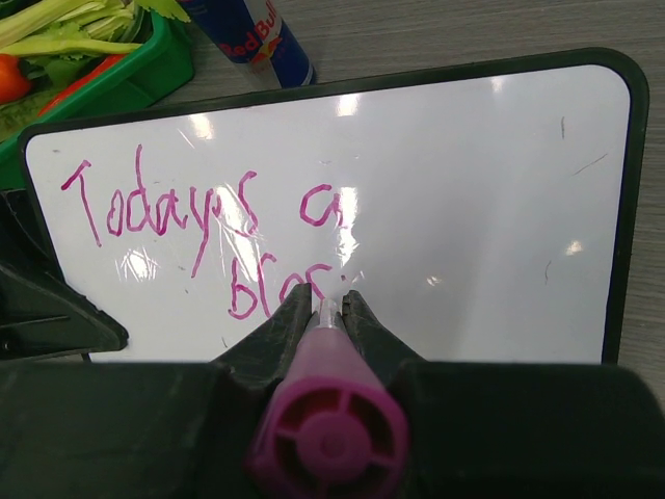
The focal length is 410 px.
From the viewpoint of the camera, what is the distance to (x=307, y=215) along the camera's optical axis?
18.9 cm

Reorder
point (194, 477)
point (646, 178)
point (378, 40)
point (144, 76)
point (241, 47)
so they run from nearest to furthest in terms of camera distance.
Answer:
point (194, 477) < point (646, 178) < point (241, 47) < point (378, 40) < point (144, 76)

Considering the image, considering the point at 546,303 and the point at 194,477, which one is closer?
the point at 194,477

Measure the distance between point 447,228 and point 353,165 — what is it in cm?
4.8

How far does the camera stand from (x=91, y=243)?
23.0 cm

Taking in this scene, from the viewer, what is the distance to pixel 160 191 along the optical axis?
0.679 feet

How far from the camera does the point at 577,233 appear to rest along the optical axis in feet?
0.530

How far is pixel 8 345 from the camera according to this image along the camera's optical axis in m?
0.244

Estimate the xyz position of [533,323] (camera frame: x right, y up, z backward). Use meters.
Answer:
(0.087, -0.033, -0.177)

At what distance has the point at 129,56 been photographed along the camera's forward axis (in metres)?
0.371

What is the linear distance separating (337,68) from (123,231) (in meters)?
0.233

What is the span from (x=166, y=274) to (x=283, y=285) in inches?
2.71

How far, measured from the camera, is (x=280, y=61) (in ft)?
1.027

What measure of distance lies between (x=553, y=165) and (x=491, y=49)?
19.3cm

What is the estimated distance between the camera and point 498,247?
171 millimetres

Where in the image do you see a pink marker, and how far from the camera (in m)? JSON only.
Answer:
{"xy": [327, 448], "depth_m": 0.050}

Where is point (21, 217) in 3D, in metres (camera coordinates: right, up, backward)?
(-0.196, 0.020, -0.252)

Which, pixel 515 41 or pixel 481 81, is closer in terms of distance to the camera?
pixel 481 81
